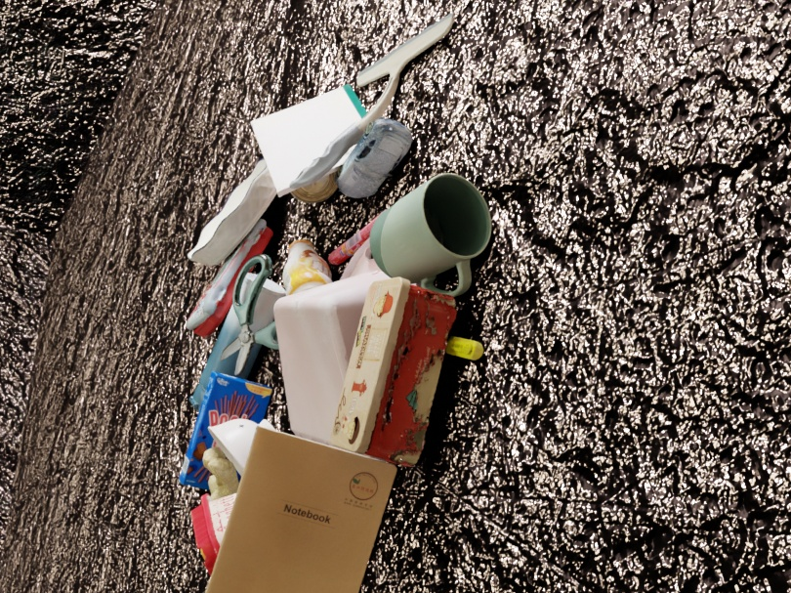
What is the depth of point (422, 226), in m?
0.843
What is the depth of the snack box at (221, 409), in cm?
122.2
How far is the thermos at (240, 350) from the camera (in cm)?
129.4
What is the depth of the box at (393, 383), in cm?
85.7
